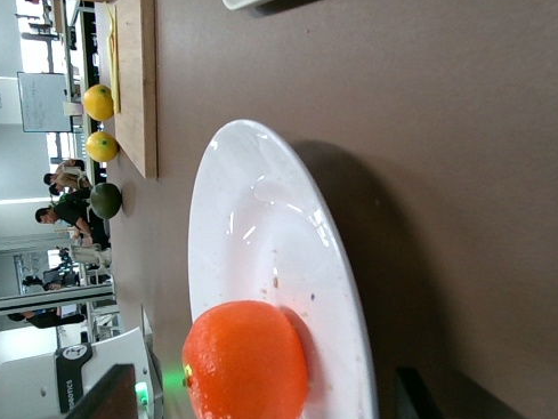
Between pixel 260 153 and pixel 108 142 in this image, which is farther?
pixel 108 142

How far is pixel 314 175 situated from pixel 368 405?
0.401 feet

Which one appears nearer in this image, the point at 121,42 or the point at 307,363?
the point at 307,363

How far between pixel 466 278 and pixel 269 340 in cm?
10.6

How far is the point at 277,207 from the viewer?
0.774 feet

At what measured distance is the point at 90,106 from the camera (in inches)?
35.45

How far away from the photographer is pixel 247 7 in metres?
0.26

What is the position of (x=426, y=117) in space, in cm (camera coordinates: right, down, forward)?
(5.0, -3.2, 14.9)

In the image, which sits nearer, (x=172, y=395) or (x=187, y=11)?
(x=187, y=11)

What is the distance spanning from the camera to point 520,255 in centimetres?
12.0

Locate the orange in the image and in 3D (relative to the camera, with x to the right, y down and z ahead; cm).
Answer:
(247, 372), at (-1.5, 7.5, 20.3)

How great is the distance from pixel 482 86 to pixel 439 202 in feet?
0.13

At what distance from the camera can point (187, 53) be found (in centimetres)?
41.8

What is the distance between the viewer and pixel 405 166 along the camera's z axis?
0.16 m

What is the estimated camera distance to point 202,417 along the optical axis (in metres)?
0.21

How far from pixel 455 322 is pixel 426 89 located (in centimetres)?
7.9

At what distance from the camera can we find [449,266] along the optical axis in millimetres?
144

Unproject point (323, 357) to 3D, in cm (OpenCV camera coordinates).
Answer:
(2.1, 7.1, 20.9)
